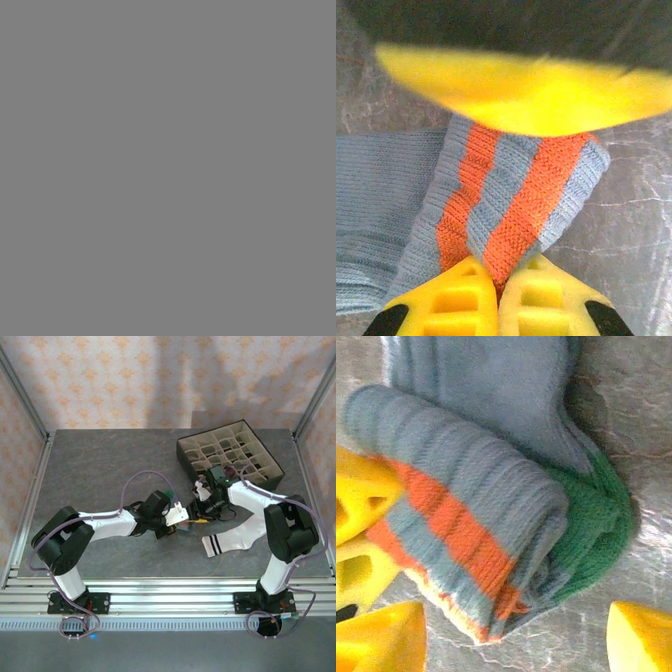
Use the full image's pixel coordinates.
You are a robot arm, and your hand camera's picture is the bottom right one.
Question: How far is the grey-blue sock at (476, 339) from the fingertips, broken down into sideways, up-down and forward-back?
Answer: 0.013 m left, 0.053 m up and 0.068 m forward

